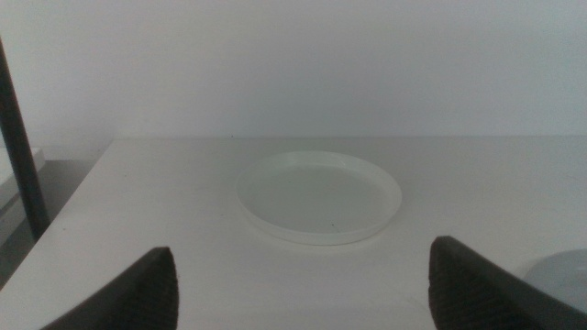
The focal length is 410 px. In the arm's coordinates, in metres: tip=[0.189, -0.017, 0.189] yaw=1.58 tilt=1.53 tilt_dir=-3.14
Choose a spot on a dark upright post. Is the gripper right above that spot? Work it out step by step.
Dark upright post: pixel (17, 147)
Where the gripper would land: below the image
Offset right in the image ≈ -0.259 m
Offset up in the image ≈ 0.273 m
Image right, in the arm's axes = (cos(yaw), sin(yaw)) = (cos(1.58), sin(1.58)) = (-0.009, 1.000)
Image up, in the arm's axes = (-sin(yaw), cos(yaw)) = (-1.000, -0.009)
Move = offset right · image right + offset up · image up = -0.259 · (-0.009, 1.000) + 0.273 · (-1.000, -0.009) = (-0.271, -0.261) m
Goal = tip + move = (0.189, -0.017) + (-0.271, -0.261) = (-0.082, -0.278) m
Length of the move = √((-0.271)² + (-0.261)²) = 0.376 m
Lined up (within 0.02 m)? 0.376 ≥ 0.02, so no
